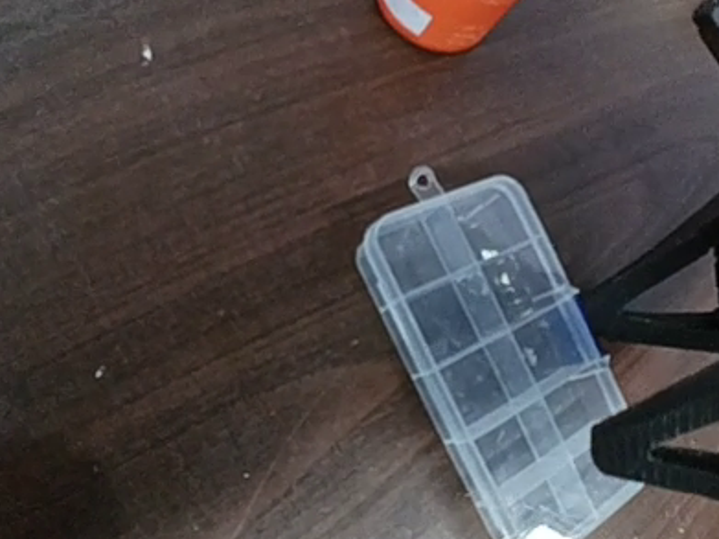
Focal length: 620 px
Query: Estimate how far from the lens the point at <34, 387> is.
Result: 16.7 centimeters
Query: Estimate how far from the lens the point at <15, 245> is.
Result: 17.7 centimeters
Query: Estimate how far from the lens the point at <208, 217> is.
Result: 20.0 centimeters
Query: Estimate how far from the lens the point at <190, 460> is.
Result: 17.7 centimeters
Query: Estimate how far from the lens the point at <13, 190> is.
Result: 18.1 centimeters
